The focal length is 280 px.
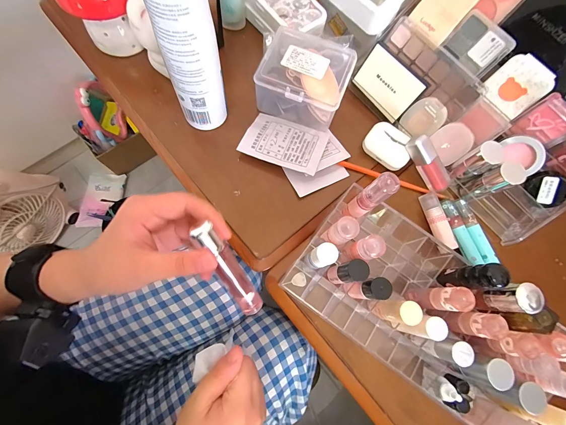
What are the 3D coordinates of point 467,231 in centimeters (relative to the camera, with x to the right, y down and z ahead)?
(21.3, 2.2, 32.8)

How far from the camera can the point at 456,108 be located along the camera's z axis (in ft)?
1.10

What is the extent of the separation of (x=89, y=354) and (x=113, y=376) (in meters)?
0.06

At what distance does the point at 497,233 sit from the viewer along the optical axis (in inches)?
13.70

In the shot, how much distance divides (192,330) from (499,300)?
31.3 centimetres

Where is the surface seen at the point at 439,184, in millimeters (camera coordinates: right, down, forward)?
(187, -34, 340)

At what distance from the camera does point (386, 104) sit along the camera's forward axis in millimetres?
355

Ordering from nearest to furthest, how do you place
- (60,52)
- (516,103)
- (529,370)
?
(529,370) → (516,103) → (60,52)

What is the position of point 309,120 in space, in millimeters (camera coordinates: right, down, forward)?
(34, -118, 363)

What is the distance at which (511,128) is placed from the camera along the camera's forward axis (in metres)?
0.32

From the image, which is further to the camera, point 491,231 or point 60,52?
point 60,52

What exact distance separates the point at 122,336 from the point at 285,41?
0.40m

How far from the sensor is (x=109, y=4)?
30.8 centimetres

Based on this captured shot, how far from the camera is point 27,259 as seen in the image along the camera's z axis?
23.1 centimetres

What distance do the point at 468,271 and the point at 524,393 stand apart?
0.10m

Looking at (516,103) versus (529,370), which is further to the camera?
(516,103)

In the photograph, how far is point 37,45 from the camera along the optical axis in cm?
51.7

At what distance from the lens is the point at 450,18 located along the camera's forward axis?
32.1cm

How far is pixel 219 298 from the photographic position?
339 mm

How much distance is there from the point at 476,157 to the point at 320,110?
0.593ft

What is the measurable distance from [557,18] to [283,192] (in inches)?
12.81

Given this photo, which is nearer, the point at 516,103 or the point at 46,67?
the point at 516,103

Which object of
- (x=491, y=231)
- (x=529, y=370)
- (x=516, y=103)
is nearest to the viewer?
(x=529, y=370)
